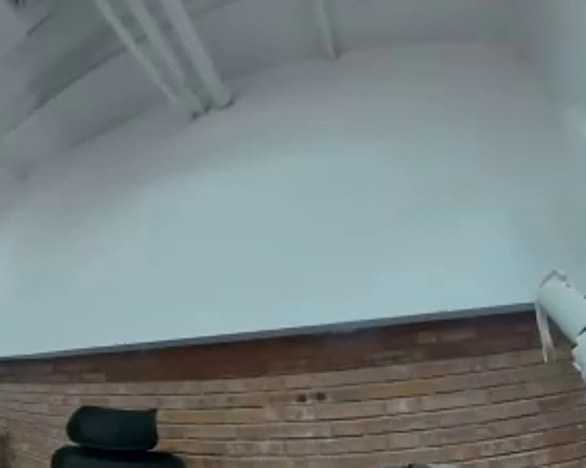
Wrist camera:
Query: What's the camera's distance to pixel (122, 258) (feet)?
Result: 5.4 feet
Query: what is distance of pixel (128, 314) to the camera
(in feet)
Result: 4.7 feet
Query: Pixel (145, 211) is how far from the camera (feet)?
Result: 5.8 feet
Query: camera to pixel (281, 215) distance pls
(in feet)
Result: 4.5 feet
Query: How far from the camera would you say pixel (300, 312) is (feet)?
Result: 3.6 feet
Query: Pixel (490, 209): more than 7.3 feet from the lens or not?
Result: No
